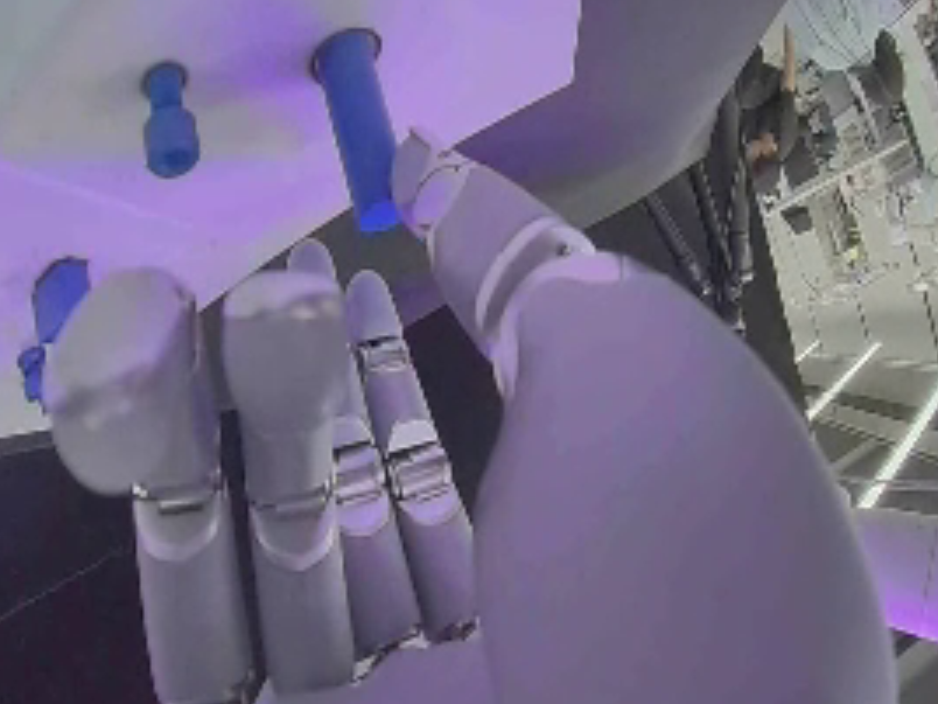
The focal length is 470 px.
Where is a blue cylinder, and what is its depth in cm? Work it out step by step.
Pixel: (344, 61)
Opposite edges: (343, 34), (371, 228)
Apparent span = sqrt((371 - 343)^2 + (228 - 34)^2) = 196 px
Actual span: about 4.6 cm
Depth = focal length * actual span / apparent span = 470 * 4.6 / 196 = 11.0 cm
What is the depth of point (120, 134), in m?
0.096
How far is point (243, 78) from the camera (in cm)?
10.8
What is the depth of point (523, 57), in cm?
18.0
